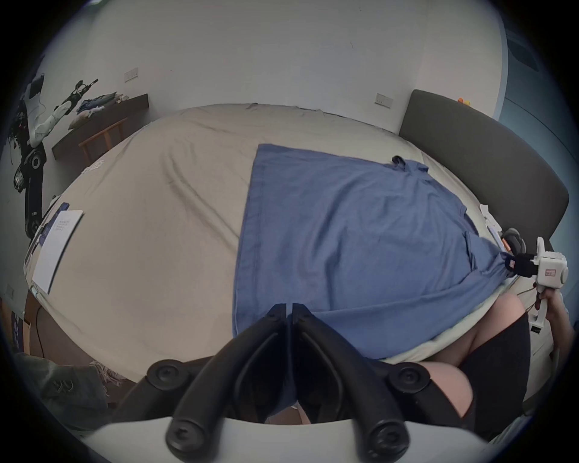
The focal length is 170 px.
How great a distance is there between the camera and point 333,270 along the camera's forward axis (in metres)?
0.205

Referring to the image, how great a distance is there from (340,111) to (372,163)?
104.3cm

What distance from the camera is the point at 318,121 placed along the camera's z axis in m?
0.813

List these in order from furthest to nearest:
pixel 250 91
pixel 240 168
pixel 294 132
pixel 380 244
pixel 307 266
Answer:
pixel 250 91, pixel 294 132, pixel 240 168, pixel 380 244, pixel 307 266

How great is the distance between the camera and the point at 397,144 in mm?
809

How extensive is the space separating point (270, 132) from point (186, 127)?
0.406 metres

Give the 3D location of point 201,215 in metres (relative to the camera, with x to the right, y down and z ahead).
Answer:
(-0.134, -0.026, 0.238)

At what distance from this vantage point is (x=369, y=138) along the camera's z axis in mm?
724

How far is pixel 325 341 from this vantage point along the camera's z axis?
0.220 feet

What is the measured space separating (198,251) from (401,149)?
1008 millimetres

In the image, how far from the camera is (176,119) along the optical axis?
71.1 centimetres

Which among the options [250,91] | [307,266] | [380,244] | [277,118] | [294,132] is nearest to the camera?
[307,266]

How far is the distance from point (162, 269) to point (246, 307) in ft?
0.385

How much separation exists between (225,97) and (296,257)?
1407 mm

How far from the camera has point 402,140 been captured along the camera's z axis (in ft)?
3.295

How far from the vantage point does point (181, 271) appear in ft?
0.576

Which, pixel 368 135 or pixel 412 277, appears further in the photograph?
pixel 368 135

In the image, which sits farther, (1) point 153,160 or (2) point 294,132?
(2) point 294,132

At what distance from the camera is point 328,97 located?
3.446 ft

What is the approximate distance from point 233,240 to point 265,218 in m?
0.058

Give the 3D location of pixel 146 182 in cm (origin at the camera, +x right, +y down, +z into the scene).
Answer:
(-31.9, -11.1, 28.3)

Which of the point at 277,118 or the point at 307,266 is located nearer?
the point at 307,266

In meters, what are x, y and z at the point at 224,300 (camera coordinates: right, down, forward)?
(-0.068, 0.071, 0.162)
